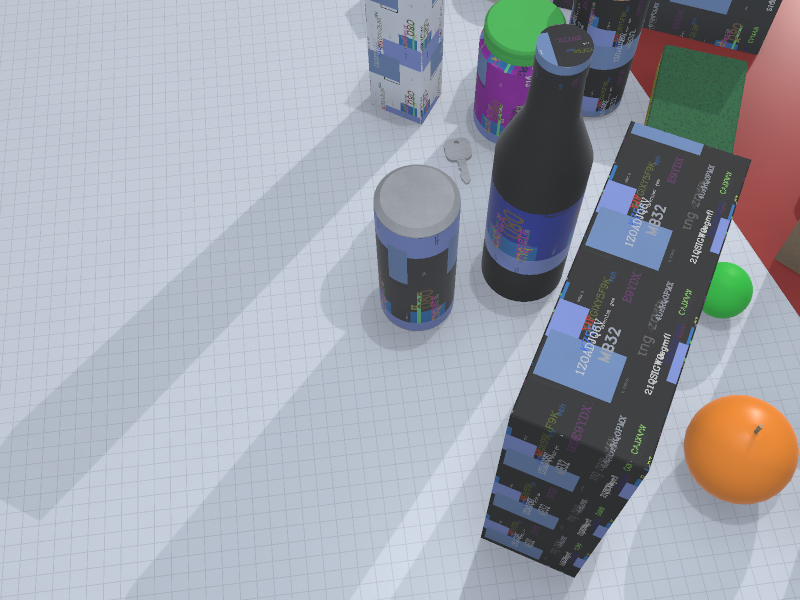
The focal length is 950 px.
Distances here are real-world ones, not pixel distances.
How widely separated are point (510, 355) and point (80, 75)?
1.417 ft

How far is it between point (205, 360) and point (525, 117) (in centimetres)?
28.5

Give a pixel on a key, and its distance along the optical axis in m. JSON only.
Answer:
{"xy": [459, 155], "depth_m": 0.743}

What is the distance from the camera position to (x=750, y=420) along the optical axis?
0.57 metres

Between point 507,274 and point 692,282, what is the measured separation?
0.22 meters

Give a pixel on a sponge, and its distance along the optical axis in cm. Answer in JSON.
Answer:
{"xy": [697, 96], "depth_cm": 73.2}

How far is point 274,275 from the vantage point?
2.293ft

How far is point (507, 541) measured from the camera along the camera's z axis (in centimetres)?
58.6

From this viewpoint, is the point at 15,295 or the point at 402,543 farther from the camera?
the point at 15,295

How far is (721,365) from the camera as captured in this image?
65.9cm

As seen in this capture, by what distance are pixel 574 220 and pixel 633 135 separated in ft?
0.43

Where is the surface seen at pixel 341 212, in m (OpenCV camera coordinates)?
(-0.045, -0.067, 0.724)

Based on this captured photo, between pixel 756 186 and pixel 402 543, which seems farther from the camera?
pixel 756 186

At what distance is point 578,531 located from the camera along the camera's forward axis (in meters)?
0.51

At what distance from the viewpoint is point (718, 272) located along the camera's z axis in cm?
65.1

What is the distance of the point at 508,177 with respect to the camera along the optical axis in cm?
56.8

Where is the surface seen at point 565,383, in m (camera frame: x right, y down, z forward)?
(0.074, 0.037, 0.421)

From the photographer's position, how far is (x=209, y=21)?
2.686ft

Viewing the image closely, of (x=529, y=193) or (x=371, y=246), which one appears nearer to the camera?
(x=529, y=193)
